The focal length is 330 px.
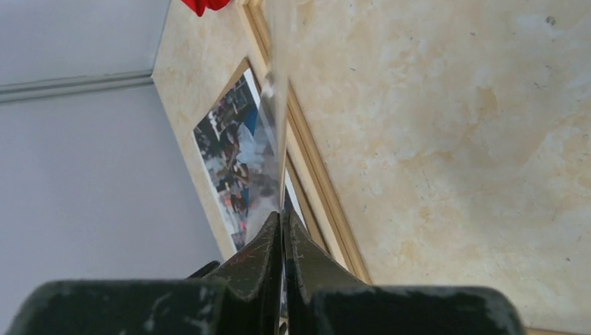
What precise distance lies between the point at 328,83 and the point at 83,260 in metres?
0.657

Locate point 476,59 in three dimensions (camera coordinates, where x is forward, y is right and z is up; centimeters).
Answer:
(23.1, 12.8, 7.6)

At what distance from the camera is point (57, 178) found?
705 millimetres

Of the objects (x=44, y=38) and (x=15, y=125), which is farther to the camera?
(x=15, y=125)

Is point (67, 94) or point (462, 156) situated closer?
point (462, 156)

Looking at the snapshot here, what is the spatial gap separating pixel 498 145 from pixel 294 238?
198 mm

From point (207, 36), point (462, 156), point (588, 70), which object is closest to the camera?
point (588, 70)

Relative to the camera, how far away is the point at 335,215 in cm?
38.9

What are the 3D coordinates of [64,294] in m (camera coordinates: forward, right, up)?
(0.032, -0.023, -0.013)

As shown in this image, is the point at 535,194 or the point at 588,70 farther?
the point at 535,194

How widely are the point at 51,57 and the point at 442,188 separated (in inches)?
30.86

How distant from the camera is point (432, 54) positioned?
254mm

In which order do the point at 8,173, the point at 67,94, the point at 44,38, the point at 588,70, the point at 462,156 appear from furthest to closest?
the point at 67,94 > the point at 8,173 > the point at 44,38 > the point at 462,156 > the point at 588,70

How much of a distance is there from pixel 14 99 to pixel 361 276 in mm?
812

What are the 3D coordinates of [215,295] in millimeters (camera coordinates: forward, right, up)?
(34, -8, -13)

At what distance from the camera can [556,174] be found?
21.1 cm

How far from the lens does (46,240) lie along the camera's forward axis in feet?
2.179

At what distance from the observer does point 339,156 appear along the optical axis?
36.8 cm

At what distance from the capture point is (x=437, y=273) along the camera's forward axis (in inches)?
12.04

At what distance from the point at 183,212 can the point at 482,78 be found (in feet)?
2.420

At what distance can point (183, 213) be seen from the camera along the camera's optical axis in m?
0.815

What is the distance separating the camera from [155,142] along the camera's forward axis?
835mm

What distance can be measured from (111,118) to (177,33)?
314mm
